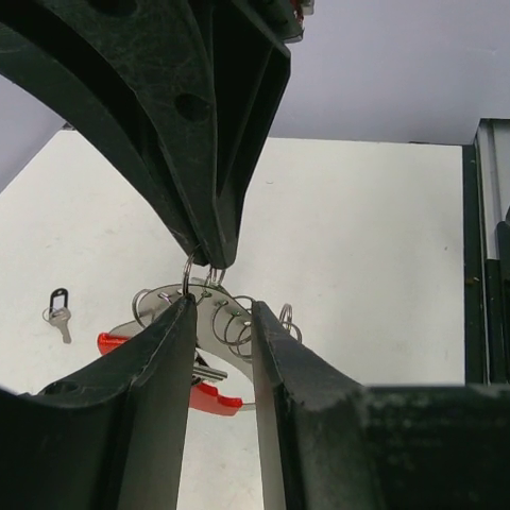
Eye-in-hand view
[request] Which way should the end effector shift to line up with the silver key @ [58, 318], left or right?
[reply] left
[request] In the direction the gripper is pointing, how far off is the silver key @ [58, 318] in m? Digits only.
[reply] 0.179
